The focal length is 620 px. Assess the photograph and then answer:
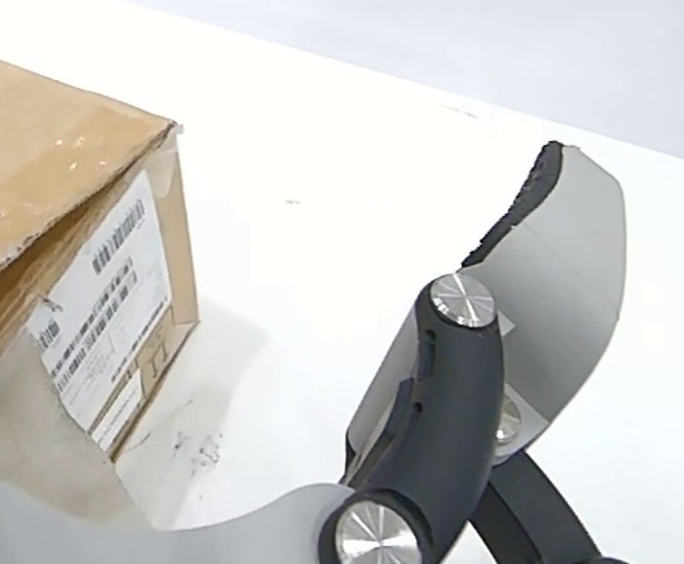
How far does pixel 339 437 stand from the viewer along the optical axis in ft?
1.123

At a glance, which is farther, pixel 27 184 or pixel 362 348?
pixel 362 348

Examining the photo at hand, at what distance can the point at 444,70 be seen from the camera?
4.951ft

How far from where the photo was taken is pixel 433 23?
1600mm

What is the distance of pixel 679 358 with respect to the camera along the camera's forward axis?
0.385 m

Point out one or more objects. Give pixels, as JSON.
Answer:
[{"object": "white label", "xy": [110, 312]}]

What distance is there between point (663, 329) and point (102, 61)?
0.423 meters

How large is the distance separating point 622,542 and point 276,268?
205 millimetres

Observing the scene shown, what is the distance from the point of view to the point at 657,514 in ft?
1.125

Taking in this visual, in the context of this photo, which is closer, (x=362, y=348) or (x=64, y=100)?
(x=64, y=100)

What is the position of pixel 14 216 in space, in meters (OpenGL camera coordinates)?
(-0.090, 0.014, -0.156)

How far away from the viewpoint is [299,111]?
457 millimetres

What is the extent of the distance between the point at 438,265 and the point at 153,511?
0.205 meters

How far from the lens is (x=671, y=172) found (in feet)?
1.497

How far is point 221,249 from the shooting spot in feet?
1.278

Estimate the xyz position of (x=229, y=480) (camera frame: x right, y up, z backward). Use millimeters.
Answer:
(-60, -97, -325)

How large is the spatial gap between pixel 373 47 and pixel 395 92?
3.751 feet

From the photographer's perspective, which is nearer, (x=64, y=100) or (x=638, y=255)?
(x=64, y=100)
